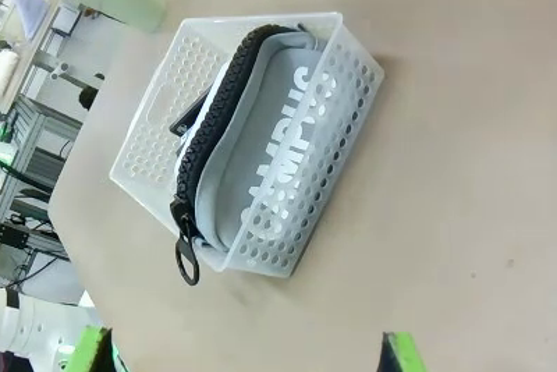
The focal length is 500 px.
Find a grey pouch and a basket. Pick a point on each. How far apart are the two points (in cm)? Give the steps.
Grey pouch: pixel (224, 153), depth: about 39.3 cm
Basket: pixel (327, 106), depth: about 37.4 cm
Offset in the image plane: about 8.6 cm
Depth offset = 39.3 - 37.4 = 1.9 cm
Straight-line distance = sqrt(offset in the image plane^2 + depth offset^2) = sqrt(8.6^2 + 1.9^2) = 8.8 cm
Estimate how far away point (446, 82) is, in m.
0.35
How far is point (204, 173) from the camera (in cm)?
38.1
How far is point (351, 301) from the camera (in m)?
0.35
